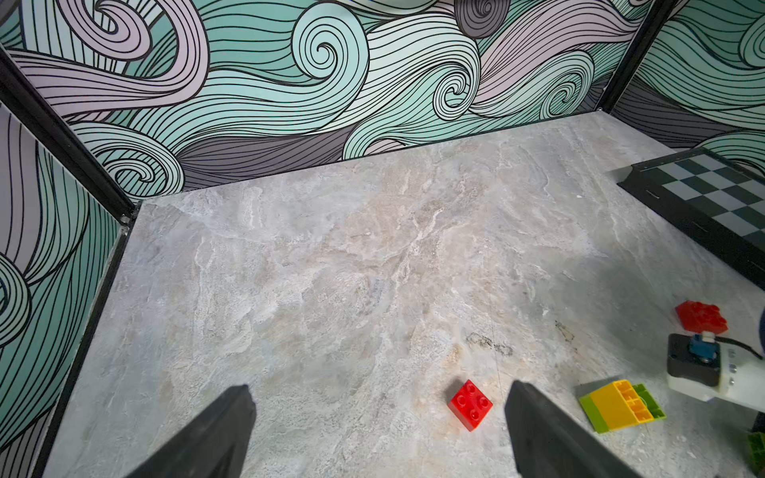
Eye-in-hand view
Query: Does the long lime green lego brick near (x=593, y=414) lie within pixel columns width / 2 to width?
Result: yes
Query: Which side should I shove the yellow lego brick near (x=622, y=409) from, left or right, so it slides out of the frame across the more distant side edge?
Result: right
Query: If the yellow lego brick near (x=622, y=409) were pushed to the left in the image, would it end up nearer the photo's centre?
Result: yes
